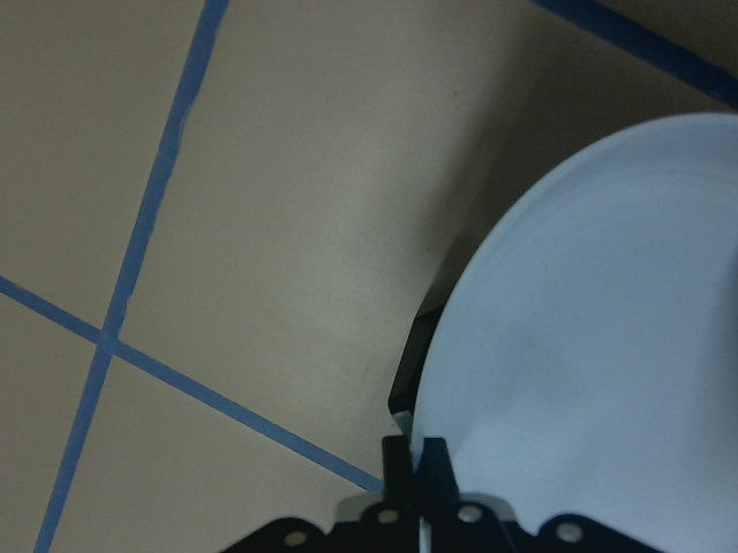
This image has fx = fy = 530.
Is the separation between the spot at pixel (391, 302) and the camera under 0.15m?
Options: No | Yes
No
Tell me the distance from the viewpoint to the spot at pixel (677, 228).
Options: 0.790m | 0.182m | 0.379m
0.182m
